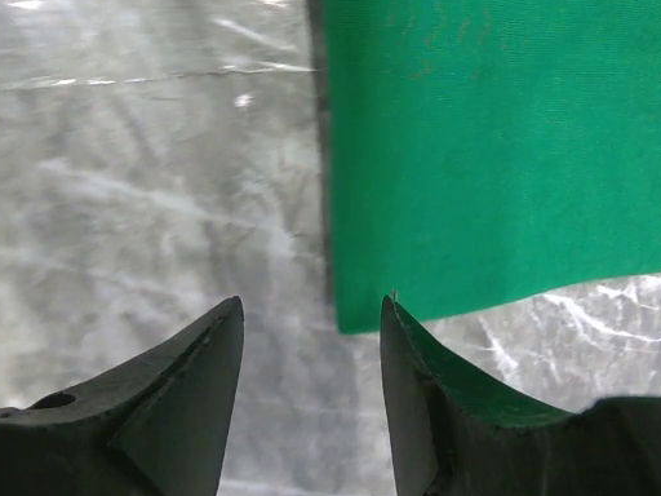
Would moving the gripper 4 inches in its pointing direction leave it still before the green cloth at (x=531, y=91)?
No.

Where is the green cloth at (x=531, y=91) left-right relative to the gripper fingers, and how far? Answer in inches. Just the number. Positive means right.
+2.7

